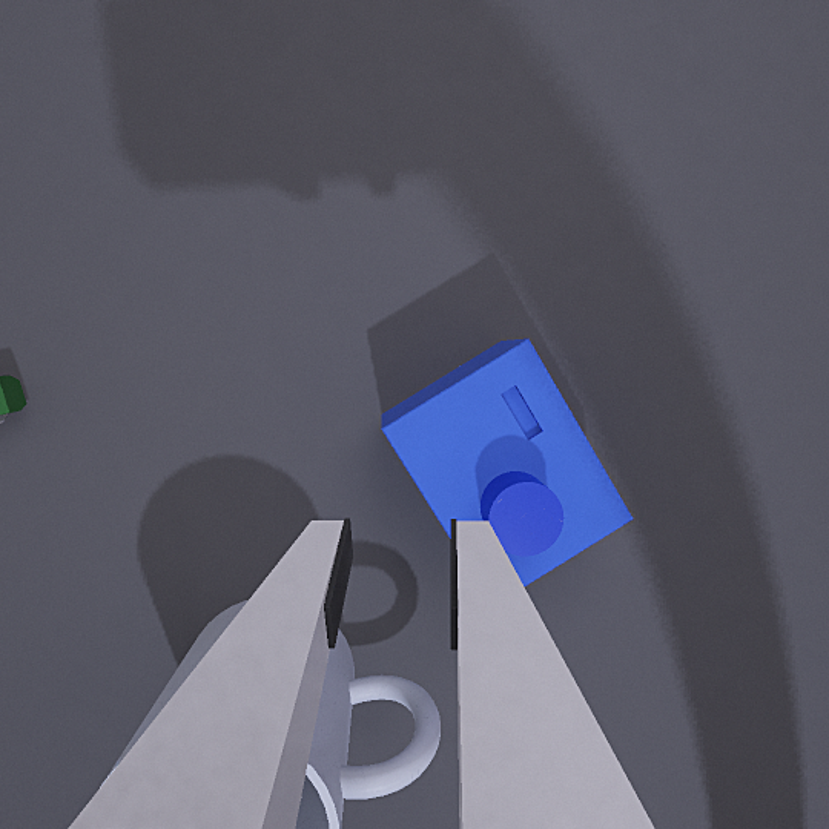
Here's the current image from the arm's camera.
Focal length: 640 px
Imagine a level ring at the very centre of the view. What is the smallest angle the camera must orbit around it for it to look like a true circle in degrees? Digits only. 6
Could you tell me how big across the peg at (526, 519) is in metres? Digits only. 0.03
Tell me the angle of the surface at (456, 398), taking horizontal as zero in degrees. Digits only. 0
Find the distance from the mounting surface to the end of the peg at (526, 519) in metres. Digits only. 0.02
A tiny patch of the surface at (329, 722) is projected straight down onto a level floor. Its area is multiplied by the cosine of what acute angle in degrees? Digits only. 90
